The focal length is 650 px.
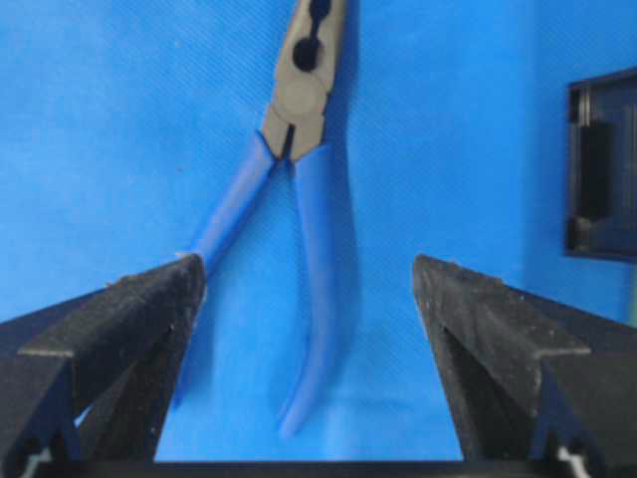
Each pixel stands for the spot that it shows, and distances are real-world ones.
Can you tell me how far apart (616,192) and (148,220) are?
144 mm

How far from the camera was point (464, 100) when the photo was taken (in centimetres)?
19.5

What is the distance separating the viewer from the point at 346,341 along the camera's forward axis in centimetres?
20.5

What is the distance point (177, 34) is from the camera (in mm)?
206

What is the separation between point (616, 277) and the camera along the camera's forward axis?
0.193 metres

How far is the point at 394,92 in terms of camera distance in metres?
0.198

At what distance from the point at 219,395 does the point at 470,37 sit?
5.41 inches

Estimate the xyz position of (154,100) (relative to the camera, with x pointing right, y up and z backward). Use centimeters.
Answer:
(-5.2, 4.8, -20.9)

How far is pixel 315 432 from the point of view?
208mm

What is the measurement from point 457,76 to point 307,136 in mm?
49

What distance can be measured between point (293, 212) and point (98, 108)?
0.073 metres

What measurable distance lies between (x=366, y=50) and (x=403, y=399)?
0.358 feet

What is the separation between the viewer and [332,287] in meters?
0.198

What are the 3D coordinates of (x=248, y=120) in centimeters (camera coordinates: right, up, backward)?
(-2.1, 4.0, -20.5)

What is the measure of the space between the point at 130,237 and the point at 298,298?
5.9cm

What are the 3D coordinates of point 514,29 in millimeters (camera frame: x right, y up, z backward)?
(59, 65, -192)

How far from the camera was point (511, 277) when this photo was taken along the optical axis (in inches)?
7.74

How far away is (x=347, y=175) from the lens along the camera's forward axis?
0.201 metres
